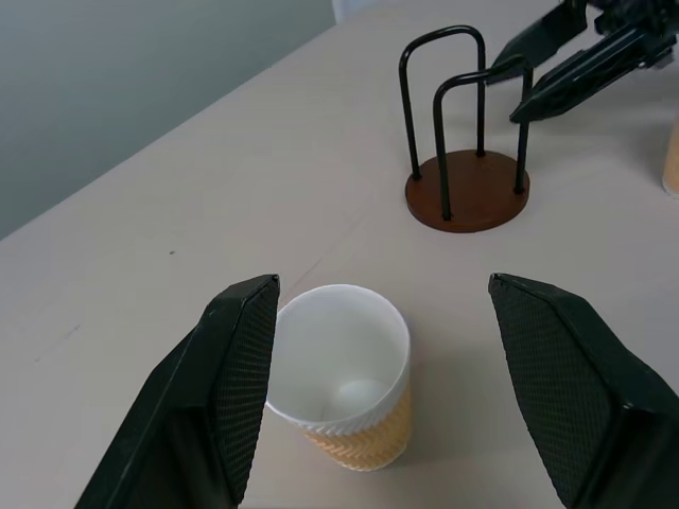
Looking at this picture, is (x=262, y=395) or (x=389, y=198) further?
(x=389, y=198)

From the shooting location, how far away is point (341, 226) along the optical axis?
0.38 meters

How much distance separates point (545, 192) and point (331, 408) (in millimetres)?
245

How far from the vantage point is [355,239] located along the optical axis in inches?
14.44

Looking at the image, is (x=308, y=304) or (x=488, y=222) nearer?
(x=308, y=304)

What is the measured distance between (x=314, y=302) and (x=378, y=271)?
128 millimetres

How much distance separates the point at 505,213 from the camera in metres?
0.33

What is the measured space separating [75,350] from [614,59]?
462mm

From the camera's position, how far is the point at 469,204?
1.140 ft

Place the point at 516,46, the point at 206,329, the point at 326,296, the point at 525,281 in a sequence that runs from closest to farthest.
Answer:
the point at 206,329 → the point at 525,281 → the point at 326,296 → the point at 516,46

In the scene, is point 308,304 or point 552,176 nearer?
point 308,304

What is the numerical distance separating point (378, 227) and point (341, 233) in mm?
34

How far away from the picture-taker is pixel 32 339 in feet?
1.29

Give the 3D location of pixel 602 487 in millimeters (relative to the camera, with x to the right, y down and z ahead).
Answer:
(41, 36, 65)

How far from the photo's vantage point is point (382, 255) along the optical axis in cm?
34.7

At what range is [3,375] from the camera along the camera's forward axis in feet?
1.22

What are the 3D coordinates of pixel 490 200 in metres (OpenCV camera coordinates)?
(0.124, -0.046, 0.344)

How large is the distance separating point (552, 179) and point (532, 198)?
1.08 inches

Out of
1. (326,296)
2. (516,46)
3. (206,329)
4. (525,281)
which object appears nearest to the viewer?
(206,329)

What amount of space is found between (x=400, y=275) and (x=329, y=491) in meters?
0.16

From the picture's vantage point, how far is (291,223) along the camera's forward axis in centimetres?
40.4

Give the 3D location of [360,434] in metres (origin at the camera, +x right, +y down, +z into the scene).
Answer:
(0.009, 0.077, 0.181)

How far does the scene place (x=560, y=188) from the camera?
0.34m
